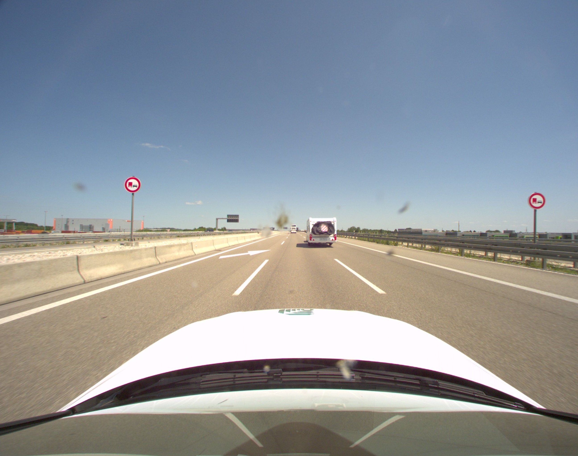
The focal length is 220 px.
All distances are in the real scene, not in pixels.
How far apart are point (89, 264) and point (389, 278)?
9.24 metres

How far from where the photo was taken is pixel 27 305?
4.47 meters

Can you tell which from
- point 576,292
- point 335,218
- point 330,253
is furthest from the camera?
point 335,218

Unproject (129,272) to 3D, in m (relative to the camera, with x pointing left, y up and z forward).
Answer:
(6.03, -1.67, 7.98)

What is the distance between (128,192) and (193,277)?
640cm

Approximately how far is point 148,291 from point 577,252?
13273mm

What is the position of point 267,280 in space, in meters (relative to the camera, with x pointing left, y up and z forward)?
(0.79, -1.61, 6.55)

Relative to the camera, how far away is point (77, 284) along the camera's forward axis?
611 centimetres

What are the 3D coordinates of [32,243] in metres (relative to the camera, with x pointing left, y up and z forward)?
(24.47, -1.53, 20.32)

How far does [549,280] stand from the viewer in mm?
6157

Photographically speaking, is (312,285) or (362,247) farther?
(362,247)

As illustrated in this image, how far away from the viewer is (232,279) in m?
6.70

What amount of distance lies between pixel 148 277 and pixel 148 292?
2206 millimetres

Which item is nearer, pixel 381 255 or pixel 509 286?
pixel 509 286

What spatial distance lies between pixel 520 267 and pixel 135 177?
54.4ft

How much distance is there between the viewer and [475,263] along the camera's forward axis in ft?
30.6

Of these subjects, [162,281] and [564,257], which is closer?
[162,281]

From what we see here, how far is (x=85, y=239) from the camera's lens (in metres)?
25.4

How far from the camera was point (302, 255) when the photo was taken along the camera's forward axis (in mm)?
12832

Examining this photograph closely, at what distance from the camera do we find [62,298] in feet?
16.2

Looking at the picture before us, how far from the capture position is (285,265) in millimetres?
9199

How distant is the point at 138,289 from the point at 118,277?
2.24 m

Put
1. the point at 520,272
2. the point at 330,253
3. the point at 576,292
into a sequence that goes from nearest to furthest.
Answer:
1. the point at 576,292
2. the point at 520,272
3. the point at 330,253
